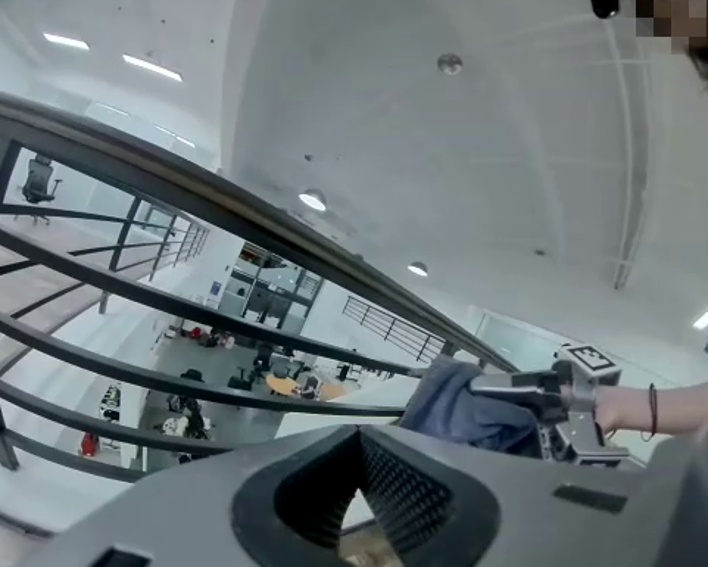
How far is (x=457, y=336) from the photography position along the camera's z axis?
98.0 centimetres

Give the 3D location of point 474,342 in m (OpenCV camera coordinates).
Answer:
(0.659, 0.309, 1.089)

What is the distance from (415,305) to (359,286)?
0.828ft

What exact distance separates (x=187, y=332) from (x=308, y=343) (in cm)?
954.7

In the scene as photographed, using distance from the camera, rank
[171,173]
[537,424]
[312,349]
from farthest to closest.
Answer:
[312,349], [171,173], [537,424]

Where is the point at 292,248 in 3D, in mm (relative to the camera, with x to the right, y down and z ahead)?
(-143, -84, 510)

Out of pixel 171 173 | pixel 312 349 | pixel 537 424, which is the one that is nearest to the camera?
pixel 537 424

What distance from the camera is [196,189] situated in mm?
367

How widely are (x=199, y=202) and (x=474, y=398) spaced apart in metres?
0.576

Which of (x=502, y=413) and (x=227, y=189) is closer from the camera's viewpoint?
(x=502, y=413)

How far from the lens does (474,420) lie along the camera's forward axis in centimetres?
22.6

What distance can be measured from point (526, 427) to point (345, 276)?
0.514 meters

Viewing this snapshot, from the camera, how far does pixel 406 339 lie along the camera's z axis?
7841 millimetres

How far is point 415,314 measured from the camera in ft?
2.592

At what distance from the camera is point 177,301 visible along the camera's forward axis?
41.0 cm

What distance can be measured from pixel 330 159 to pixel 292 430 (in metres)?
5.246

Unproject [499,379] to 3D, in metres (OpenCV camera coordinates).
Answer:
(0.196, 0.124, 0.247)

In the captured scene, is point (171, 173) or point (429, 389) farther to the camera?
point (171, 173)

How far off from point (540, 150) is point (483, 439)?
395.2 cm

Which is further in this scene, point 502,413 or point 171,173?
point 171,173

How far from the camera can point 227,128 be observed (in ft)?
8.773

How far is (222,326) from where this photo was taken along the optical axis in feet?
1.563

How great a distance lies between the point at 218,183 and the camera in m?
0.390
